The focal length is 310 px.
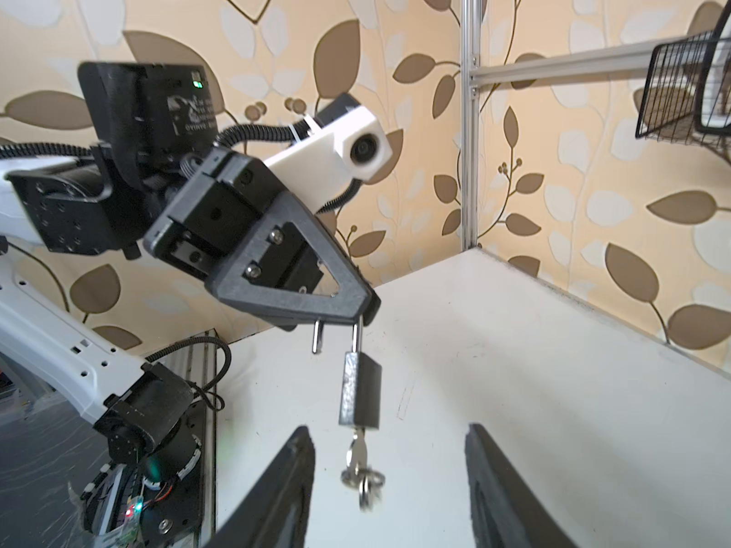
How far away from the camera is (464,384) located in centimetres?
49.6

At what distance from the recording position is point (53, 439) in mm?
550

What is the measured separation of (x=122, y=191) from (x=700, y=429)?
0.668 metres

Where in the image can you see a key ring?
(366,480)

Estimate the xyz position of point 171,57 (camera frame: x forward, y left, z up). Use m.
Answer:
(0.540, 0.325, 0.343)

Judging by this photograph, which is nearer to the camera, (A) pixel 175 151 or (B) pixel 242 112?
(A) pixel 175 151

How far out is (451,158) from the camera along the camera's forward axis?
819mm

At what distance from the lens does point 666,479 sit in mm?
334

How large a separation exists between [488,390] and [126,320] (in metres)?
0.711

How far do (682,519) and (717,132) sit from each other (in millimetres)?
384

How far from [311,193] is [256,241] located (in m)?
0.057

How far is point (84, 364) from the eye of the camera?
36.8cm

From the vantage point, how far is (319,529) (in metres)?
0.368

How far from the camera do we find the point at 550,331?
0.558 metres

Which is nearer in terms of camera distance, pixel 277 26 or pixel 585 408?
pixel 585 408

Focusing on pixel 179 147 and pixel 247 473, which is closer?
pixel 179 147

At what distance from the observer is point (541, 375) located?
1.586 ft

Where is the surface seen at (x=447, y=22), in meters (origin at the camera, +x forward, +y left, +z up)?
(0.681, -0.191, 0.544)
